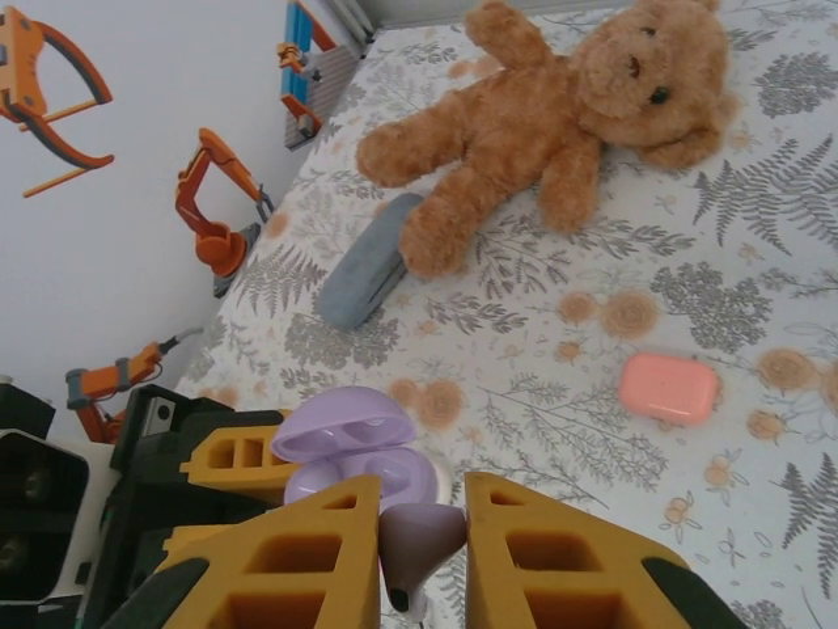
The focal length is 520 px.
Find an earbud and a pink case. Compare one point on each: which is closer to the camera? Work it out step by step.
Earbud: at (420, 536), depth: about 9.1 cm
Pink case: at (671, 389), depth: about 34.5 cm
Compare the depths: 9.1 < 34.5
Answer: earbud
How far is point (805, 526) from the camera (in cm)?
29.8
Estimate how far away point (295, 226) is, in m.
0.667
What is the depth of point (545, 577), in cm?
6.0
